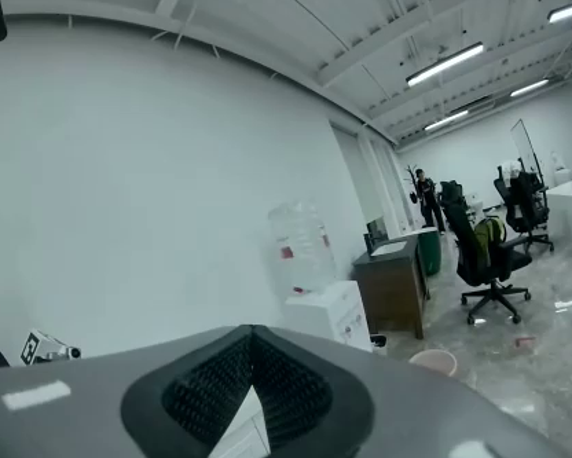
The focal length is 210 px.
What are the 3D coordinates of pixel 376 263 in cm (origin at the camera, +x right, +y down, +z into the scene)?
(74.4, 28.1, 166.7)

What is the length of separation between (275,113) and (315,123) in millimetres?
715

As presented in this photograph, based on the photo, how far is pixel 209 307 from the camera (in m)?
0.93

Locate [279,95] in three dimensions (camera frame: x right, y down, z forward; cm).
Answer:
(-3.4, -134.0, 188.3)

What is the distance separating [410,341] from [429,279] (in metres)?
1.36

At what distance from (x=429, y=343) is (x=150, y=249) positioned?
80.59 inches

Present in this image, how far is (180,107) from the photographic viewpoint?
104.4 cm

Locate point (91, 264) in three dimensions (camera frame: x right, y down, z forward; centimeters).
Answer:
(-74.3, 14.4, 59.4)

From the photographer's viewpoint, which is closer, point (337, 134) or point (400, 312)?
point (400, 312)

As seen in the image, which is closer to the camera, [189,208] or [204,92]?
[189,208]

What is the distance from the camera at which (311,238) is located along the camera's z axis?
98.3cm

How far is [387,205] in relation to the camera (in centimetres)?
381.2

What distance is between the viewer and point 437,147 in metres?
4.84

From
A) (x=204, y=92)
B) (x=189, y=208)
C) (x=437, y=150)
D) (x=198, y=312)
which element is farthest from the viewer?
(x=437, y=150)

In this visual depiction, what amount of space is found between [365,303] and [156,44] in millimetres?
2658

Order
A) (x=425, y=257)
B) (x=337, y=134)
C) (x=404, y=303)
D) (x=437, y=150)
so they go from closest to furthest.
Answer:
(x=404, y=303) < (x=425, y=257) < (x=337, y=134) < (x=437, y=150)

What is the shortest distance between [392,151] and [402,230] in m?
2.32

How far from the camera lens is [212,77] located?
128.7cm

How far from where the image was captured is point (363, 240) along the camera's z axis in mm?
2369

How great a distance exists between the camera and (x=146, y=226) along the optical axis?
2.605 ft

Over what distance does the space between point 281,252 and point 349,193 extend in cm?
168.0

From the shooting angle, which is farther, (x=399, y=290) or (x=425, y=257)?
(x=425, y=257)

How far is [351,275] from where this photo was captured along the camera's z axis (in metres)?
1.98
